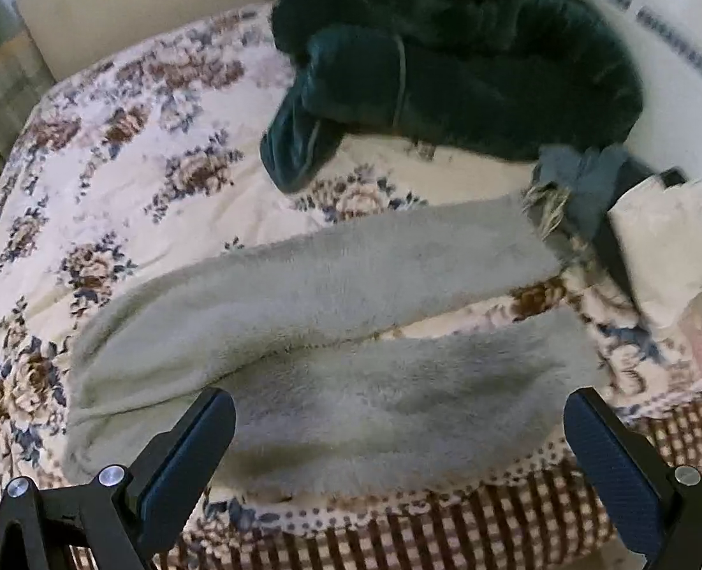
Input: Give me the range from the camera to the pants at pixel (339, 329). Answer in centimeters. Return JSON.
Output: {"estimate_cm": 53.6}
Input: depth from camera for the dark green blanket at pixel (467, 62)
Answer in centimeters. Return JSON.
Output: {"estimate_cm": 56.5}
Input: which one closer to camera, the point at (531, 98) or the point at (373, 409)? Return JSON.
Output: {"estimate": "point at (373, 409)"}
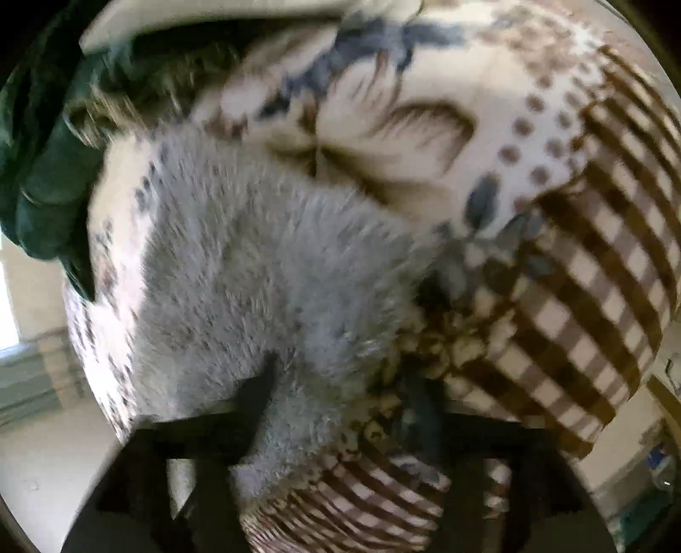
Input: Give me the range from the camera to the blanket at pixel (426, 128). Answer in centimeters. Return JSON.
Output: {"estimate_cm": 11.4}
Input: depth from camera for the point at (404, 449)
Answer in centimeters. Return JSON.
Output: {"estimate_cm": 15.6}
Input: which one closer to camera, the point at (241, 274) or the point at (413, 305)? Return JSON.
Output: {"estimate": "point at (413, 305)"}
